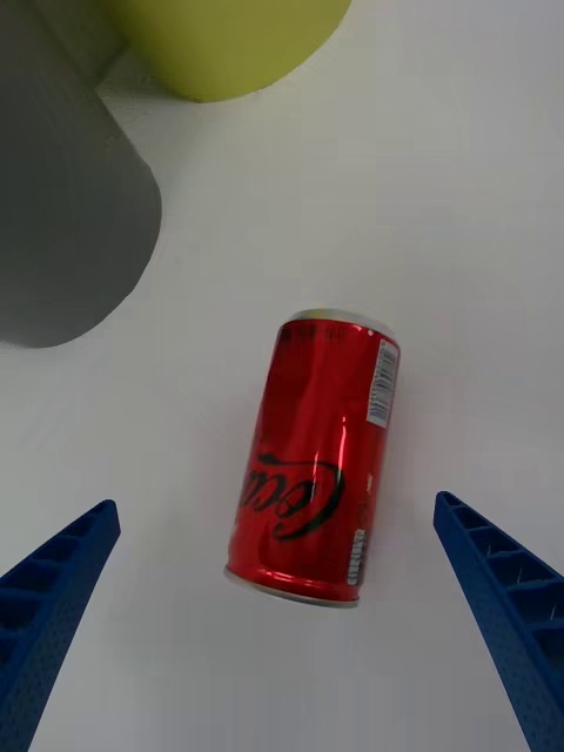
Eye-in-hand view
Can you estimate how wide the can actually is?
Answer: 1.9in
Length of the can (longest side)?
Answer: 4.0in
